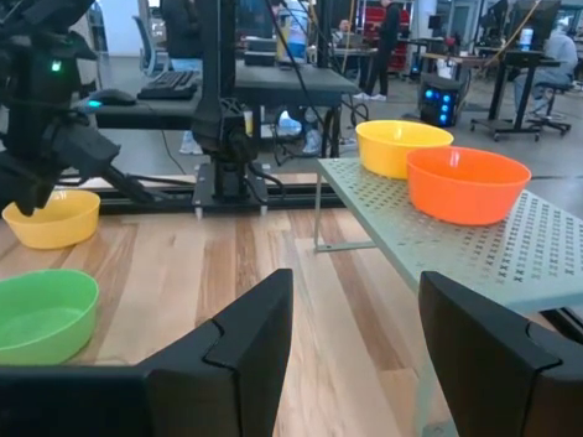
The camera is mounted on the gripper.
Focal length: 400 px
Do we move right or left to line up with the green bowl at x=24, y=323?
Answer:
Left
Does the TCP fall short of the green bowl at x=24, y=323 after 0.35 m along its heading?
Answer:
No
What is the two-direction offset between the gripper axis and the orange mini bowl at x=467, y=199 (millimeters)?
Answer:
Right by 120 mm, down by 53 mm
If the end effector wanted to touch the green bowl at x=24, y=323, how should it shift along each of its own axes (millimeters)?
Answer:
Left by 319 mm, down by 192 mm, forward by 252 mm
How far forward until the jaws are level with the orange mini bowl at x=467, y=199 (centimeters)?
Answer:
Approximately 24.2 cm
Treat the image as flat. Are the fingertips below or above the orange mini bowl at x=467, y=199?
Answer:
Below
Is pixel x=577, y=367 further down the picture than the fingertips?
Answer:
Yes
